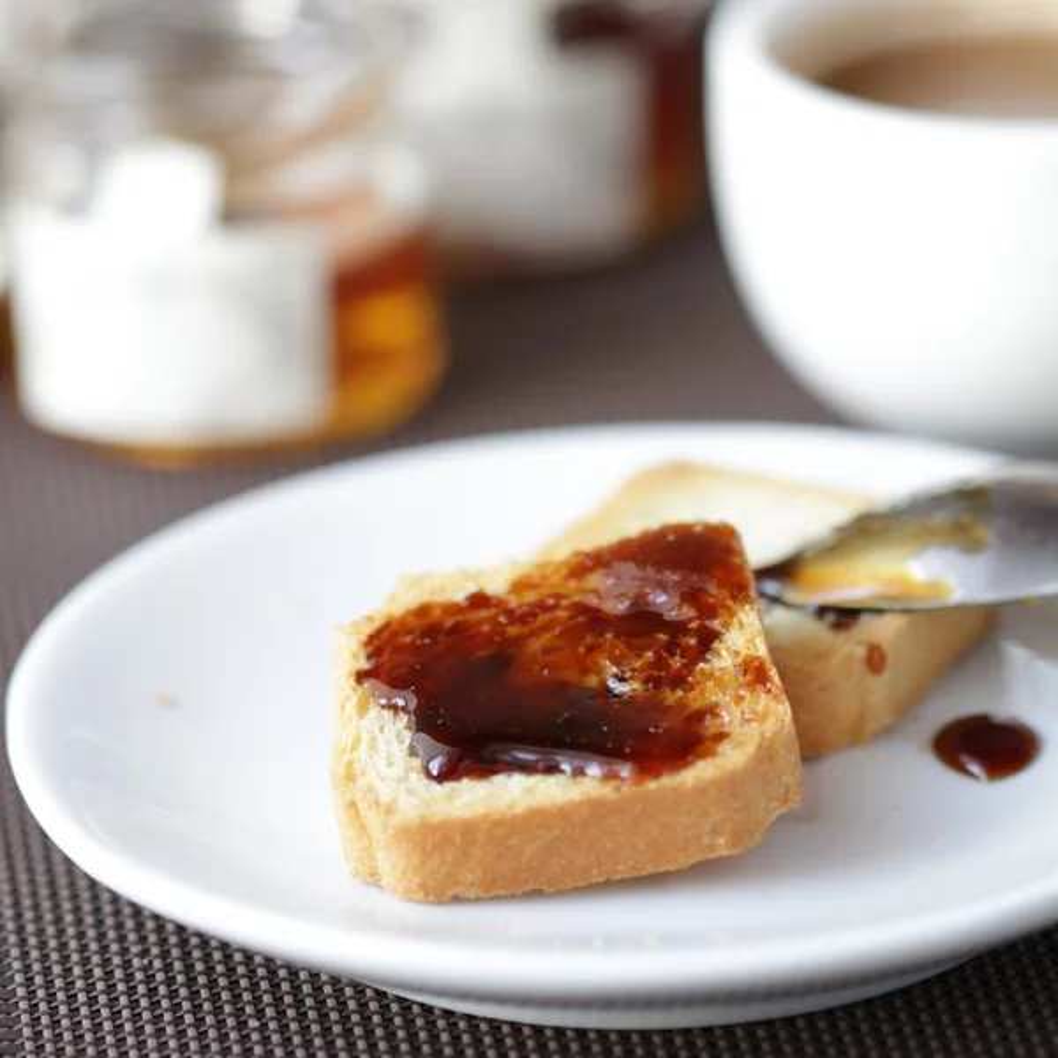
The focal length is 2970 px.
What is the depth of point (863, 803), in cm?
47.6
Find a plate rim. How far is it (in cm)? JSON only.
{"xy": [499, 965], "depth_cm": 41.8}
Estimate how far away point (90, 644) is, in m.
0.516
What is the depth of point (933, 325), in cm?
58.4
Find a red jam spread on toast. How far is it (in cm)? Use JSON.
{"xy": [577, 662], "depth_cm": 46.3}
